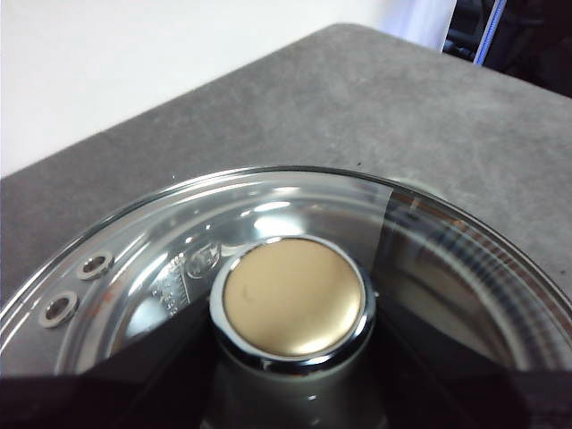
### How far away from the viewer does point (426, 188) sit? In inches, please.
That's 19.0 inches.

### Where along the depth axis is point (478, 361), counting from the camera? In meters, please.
0.083 meters.

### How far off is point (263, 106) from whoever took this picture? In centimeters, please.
Point (263, 106) sits about 58.8 centimeters away.

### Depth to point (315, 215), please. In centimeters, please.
Maybe 19.1 centimeters.

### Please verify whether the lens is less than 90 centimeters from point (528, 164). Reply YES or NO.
YES

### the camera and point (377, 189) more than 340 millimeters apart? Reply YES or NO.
NO

